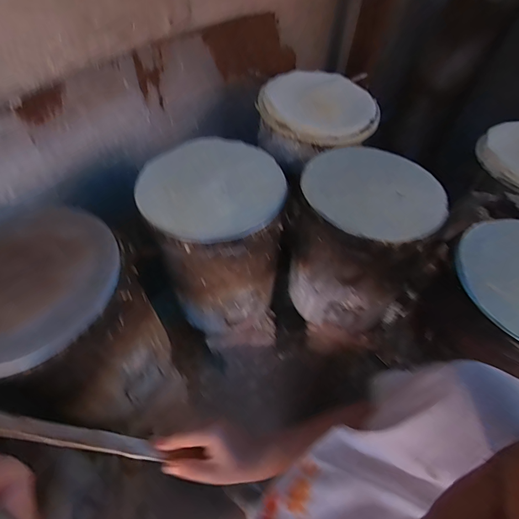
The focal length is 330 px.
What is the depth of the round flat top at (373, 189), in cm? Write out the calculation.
Endpoints: (302, 173), (447, 216)
True size ≈ 40.0 cm
Size in the image = √((447 − 302)² + (216 − 173)²) = 151 px
Distance = focal length × true size / size in the image = 330 × 40.0 / 151 = 87.4 cm
